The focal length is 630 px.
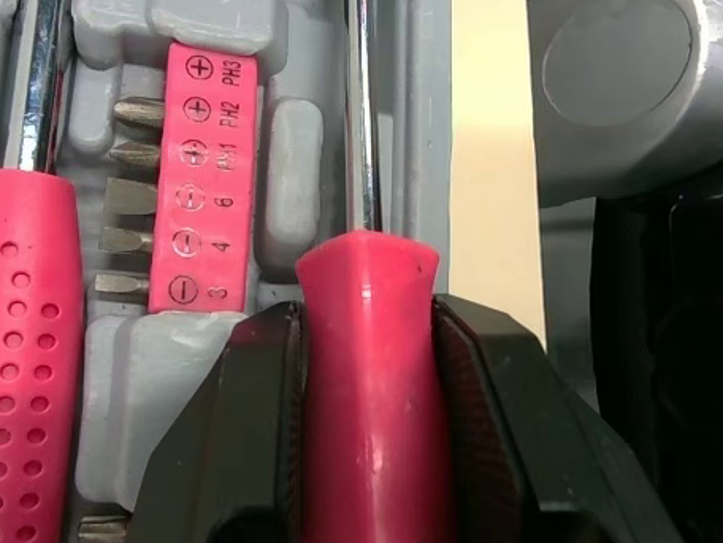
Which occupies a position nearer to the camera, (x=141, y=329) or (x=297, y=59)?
(x=141, y=329)

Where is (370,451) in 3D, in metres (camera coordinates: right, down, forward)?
(0.001, 0.022, 0.077)

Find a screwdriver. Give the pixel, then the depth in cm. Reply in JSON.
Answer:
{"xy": [363, 424], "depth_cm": 7.8}

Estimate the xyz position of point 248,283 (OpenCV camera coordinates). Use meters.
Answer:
(-0.021, 0.002, 0.110)

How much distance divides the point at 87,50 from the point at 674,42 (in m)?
0.219

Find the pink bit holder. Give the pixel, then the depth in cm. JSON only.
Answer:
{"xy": [206, 172], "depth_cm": 10.6}

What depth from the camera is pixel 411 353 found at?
0.277 ft

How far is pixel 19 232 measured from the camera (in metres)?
0.095

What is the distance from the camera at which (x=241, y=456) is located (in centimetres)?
6.2

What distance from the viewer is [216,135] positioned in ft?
0.355

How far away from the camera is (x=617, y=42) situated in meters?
0.256

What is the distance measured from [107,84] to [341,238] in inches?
2.16

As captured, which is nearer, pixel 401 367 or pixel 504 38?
pixel 401 367

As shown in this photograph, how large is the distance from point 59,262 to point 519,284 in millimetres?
93

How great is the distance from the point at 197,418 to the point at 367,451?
21 mm

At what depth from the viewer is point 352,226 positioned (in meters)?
0.108

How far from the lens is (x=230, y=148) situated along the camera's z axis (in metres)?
0.108

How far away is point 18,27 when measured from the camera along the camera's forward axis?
10.3 cm

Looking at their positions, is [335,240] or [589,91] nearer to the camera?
[335,240]
